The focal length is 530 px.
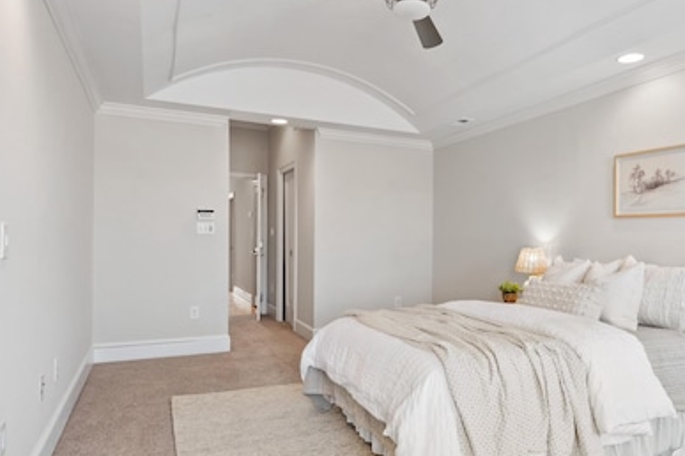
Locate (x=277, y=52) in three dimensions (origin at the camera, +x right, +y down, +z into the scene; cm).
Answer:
(-53, -148, 458)

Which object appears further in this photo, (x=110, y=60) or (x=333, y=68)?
(x=333, y=68)

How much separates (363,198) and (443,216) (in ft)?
3.11

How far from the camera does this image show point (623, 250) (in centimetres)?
368

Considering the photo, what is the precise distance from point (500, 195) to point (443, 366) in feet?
10.6

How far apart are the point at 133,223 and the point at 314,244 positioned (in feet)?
5.78

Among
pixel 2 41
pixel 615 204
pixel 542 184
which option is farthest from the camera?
pixel 542 184

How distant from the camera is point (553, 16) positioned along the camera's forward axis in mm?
3177

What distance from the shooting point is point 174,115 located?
5364 mm

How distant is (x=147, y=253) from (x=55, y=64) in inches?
94.8

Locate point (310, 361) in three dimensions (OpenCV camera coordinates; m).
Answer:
(-0.19, 0.87, 3.45)

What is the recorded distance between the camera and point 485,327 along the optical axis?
2737 millimetres

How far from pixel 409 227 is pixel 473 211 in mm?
933

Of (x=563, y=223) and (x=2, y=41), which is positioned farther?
(x=563, y=223)

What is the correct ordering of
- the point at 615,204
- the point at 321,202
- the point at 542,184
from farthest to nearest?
the point at 321,202, the point at 542,184, the point at 615,204

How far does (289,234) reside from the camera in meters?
7.03

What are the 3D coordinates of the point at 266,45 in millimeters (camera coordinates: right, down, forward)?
(-588, -1471, 4391)

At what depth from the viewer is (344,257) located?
5.89 metres

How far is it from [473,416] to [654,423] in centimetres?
117

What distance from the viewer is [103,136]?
5196 millimetres

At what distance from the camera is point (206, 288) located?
18.1ft

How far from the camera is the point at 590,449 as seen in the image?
2.14m

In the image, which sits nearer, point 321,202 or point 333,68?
point 333,68
